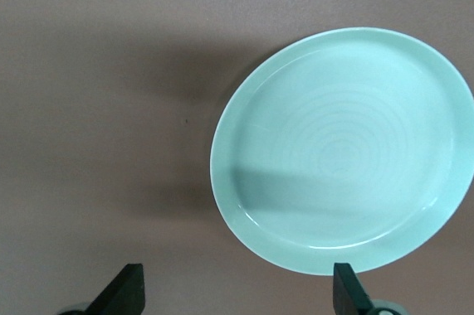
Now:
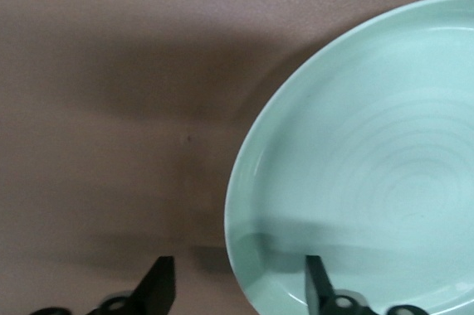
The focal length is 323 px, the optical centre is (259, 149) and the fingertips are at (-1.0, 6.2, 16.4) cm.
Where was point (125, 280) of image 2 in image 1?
[148, 214]
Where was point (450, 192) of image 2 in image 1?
[364, 154]
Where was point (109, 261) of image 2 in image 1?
[138, 200]
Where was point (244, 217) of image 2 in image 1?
[223, 166]
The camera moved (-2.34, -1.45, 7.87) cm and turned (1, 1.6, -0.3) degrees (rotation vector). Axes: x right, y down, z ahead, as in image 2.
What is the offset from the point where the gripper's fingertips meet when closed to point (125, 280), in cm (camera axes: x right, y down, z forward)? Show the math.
In image 1: (148, 214)
Lens distortion: small
With the camera's turn undone = (148, 214) rotated by (-1, -1.6, 0.3) degrees = (137, 220)
Parallax in y = 220 - 280 = -60 px
Pixels from centre = 220 - 149 = 71 px
Depth = (focal length · move down - pixels from centre · move ahead) / parallax = (323 · (-1.45) - 71 · 7.87) / (-60) = (-468.35 - 558.77) / (-60) = -1027.12 / (-60) = 17.1 cm
Right of the camera = (x - centre x) · depth / focal length = (125 - 259) · 17.1 / 323 = -7.1 cm
Down from the camera = (y - centre y) · depth / focal length = (280 - 149) · 17.1 / 323 = 6.9 cm
From the fingertips = (right, down, depth) - fingertips = (-7.1, 6.9, 17.1) - (-1.0, 6.2, 16.4) = (-6.1, 0.7, 0.7) cm
Between the fingers? no
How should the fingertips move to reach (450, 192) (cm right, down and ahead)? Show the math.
In image 1: (364, 154)
Lens distortion: small
With the camera's turn undone = (364, 154) rotated by (-1, -1.6, 0.3) degrees = (354, 160)
Parallax in x = 354 - 450 = -96 px
Pixels from centre = 354 - 259 = 95 px
Depth = (focal length · move right - pixels from centre · move ahead) / parallax = (323 · (-2.34) - 95 · 7.87) / (-96) = (-755.82 - 747.65) / (-96) = -1503.47 / (-96) = 15.7 cm
Right of the camera = (x - centre x) · depth / focal length = (450 - 259) · 15.7 / 323 = 9.3 cm
Down from the camera = (y - centre y) · depth / focal length = (192 - 149) · 15.7 / 323 = 2.1 cm
From the fingertips = (right, down, depth) - fingertips = (9.3, 2.1, 15.7) - (-1.0, 6.2, 16.4) = (10.3, -4.1, -0.7) cm
Between the fingers? no
